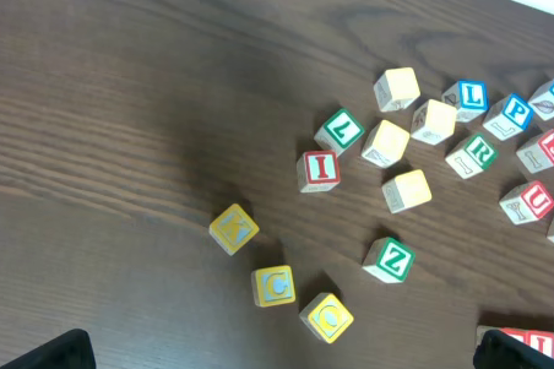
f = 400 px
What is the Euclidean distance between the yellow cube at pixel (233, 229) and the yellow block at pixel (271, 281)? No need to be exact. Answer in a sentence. The real-world distance between the yellow cube at pixel (233, 229) and the yellow block at pixel (271, 281) is approximately 5 cm.
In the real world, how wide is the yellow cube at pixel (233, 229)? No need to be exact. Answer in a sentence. The width across the yellow cube at pixel (233, 229) works out to 3 cm.
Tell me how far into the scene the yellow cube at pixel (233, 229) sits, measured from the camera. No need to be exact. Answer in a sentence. The depth at the yellow cube at pixel (233, 229) is 32 cm.
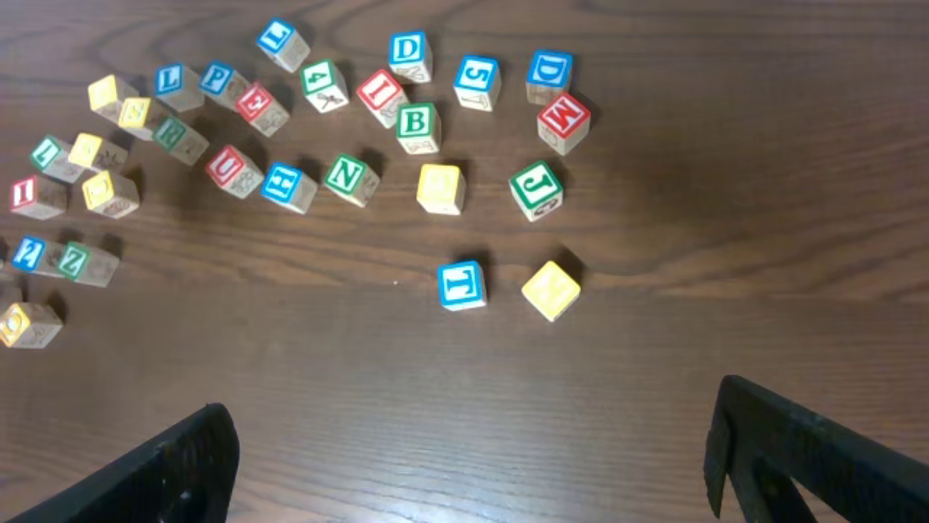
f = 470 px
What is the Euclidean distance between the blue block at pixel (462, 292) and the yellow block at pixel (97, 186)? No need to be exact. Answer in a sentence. The real-world distance between the blue block at pixel (462, 292) and the yellow block at pixel (97, 186) is approximately 36 cm.
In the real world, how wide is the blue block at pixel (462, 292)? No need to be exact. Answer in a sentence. The width across the blue block at pixel (462, 292) works out to 3 cm.
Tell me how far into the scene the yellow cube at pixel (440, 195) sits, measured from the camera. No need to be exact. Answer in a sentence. The depth at the yellow cube at pixel (440, 195) is 36 cm.
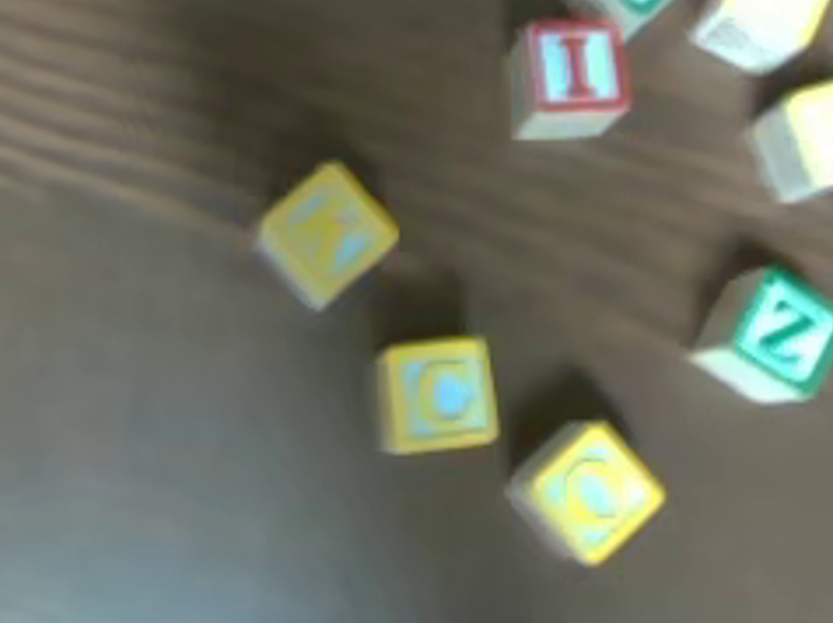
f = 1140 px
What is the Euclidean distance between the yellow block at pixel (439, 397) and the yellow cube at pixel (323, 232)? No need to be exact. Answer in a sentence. The real-world distance between the yellow block at pixel (439, 397) and the yellow cube at pixel (323, 232) is approximately 6 cm.
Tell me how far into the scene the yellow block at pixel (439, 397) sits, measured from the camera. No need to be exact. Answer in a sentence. The depth at the yellow block at pixel (439, 397) is 33 cm.
